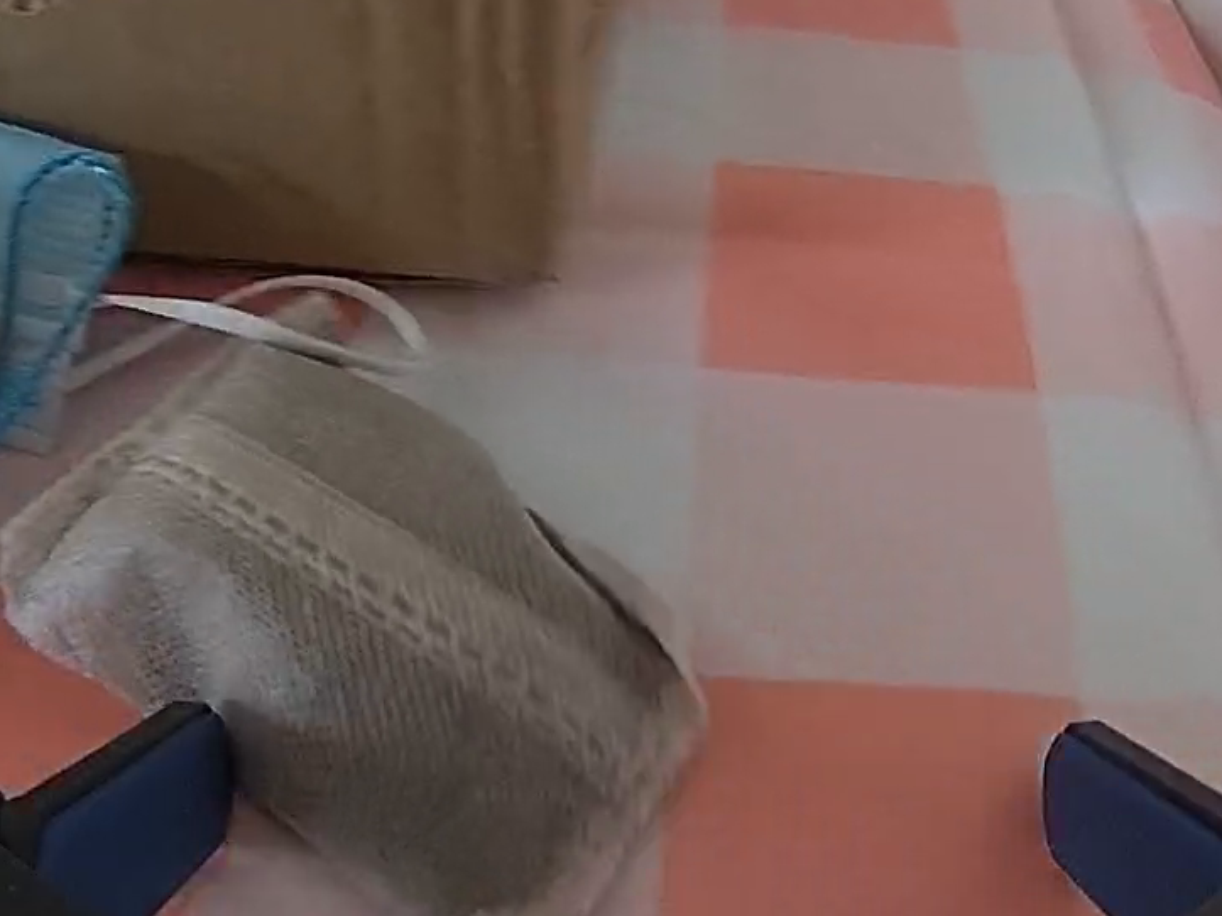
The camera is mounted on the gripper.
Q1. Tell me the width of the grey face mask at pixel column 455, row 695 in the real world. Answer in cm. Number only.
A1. 5

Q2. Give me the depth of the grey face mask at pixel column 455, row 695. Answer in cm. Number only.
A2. 14

